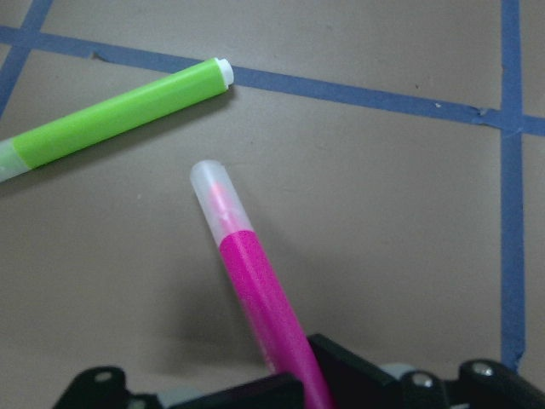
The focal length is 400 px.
Input: Which is farther out, pixel [401, 290] or pixel [30, 47]?
Output: pixel [30, 47]
Input: How far is pixel [30, 47] from pixel [401, 290], in centimeters? Number only.
Output: 21.1
Input: I'd like the distance from the camera to pixel [94, 313]. (Unit: centimeters) Number only.
Output: 15.9
Input: What's the distance to pixel [270, 213] from the camera position, in centimeters? Number only.
Output: 17.2
